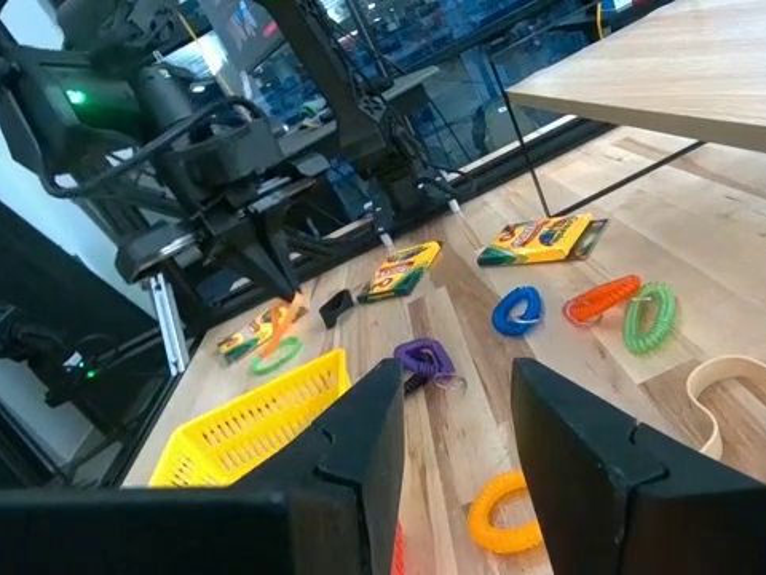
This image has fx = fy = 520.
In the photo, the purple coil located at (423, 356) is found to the left of the gripper.
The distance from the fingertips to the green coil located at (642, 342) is 0.25 m.
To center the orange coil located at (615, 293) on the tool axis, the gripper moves 0.13 m right and 0.08 m down.
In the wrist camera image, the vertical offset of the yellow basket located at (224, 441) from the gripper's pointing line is 0.20 m down.
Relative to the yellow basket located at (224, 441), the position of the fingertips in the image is higher.
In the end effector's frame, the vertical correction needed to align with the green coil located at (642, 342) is 0.09 m down.
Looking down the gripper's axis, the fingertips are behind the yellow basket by 0.24 m.
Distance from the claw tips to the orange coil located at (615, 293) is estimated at 0.30 m.
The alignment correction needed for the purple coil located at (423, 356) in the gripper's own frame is 0.01 m left and 0.14 m down.
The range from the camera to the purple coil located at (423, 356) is 0.42 m.
